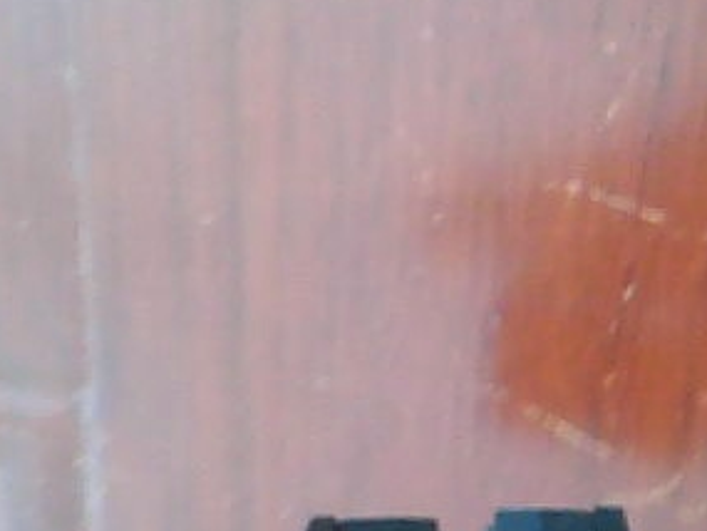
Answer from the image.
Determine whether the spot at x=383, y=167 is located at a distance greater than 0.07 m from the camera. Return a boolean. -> True
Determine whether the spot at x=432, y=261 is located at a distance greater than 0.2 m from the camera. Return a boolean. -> False
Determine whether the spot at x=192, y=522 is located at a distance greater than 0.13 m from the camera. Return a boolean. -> True
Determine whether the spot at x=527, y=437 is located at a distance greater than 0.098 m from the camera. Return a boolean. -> True
